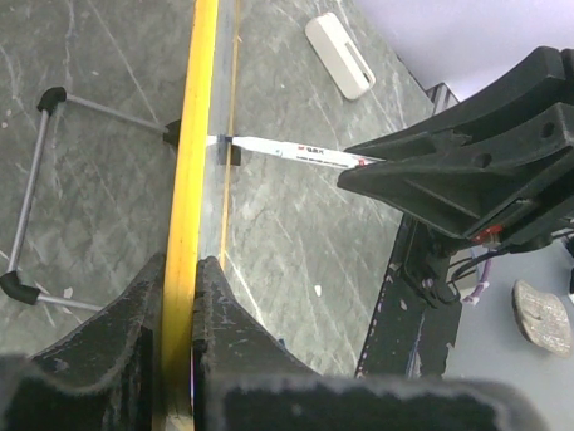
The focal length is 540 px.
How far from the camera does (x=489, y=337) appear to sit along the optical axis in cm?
70.7

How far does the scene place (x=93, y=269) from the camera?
352 mm

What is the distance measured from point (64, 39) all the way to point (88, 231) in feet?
0.502

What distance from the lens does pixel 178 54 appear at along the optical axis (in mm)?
474

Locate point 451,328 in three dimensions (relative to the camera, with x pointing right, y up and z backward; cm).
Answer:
(18.2, -12.7, -64.5)

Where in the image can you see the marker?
(299, 155)

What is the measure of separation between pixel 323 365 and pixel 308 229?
12.5 centimetres

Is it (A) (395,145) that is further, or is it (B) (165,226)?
(B) (165,226)

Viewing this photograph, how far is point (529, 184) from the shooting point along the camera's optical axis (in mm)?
282

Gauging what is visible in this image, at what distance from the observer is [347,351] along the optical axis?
515 mm

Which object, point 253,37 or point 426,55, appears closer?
point 253,37

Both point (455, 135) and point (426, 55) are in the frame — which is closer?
point (455, 135)

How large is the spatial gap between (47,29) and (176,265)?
344 mm

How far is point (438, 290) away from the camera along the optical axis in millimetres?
633

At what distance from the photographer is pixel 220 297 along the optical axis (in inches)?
4.41

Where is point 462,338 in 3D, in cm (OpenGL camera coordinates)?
(19.9, -14.1, -66.1)

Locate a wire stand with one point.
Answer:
(29, 192)

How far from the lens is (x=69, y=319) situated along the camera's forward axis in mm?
328

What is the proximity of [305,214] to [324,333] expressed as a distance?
0.113 m
